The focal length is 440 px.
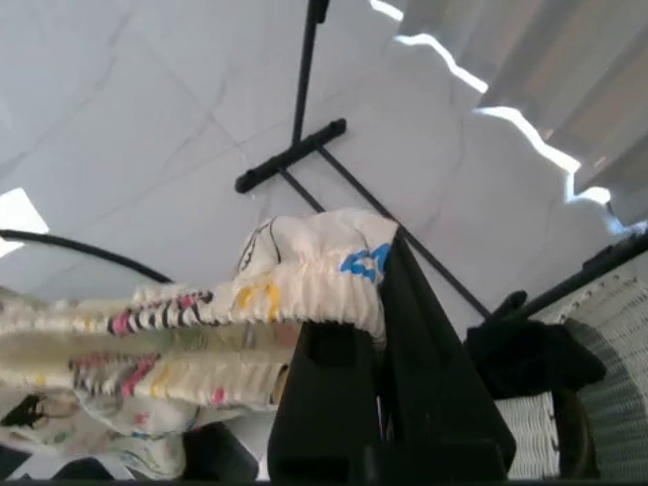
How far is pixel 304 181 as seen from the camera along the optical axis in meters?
1.24

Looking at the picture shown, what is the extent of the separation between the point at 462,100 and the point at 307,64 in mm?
725

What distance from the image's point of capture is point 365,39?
1.54 meters

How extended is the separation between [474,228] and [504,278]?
165 mm

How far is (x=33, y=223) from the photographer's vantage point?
104.9 cm

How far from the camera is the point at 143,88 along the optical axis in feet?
4.24

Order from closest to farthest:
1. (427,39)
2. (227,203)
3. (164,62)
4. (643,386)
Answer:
(643,386)
(227,203)
(164,62)
(427,39)

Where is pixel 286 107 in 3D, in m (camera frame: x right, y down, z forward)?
(-0.116, -0.419, 1.349)

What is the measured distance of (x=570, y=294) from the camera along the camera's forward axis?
2.554 feet

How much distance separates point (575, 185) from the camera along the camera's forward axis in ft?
4.53

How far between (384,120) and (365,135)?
9.3 cm

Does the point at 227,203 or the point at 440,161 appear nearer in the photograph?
the point at 227,203

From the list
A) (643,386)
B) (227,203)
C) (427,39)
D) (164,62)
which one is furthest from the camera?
(427,39)

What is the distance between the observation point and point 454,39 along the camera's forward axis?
1.55 meters

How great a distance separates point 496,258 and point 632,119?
0.55 meters

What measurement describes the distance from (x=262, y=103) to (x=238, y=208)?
0.38 metres

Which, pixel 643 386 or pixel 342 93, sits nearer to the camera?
pixel 643 386

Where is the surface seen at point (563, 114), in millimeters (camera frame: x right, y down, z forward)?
(767, -413, 1383)

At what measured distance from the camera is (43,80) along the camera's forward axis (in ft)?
4.07

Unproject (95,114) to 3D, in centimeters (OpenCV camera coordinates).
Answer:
(-64.6, -36.3, 122.0)

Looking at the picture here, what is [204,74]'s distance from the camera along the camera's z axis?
53.29 inches

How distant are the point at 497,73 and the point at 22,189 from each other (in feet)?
4.85
